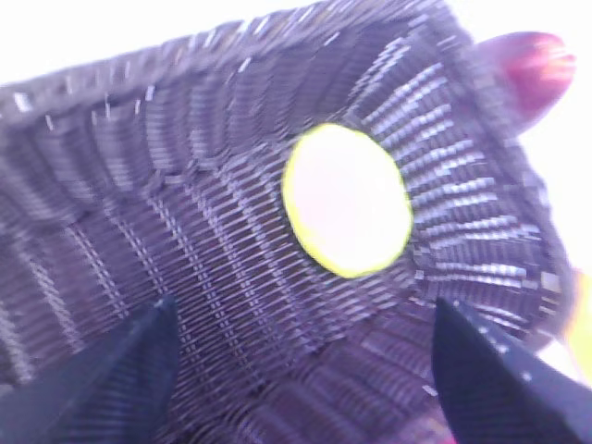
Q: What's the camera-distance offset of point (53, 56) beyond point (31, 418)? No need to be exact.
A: 22 cm
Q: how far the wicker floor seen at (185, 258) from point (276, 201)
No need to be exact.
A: 7 cm
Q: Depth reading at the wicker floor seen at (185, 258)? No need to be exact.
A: 28 cm
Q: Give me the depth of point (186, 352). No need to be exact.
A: 27 cm
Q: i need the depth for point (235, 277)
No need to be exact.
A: 29 cm
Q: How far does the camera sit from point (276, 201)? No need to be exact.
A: 31 cm
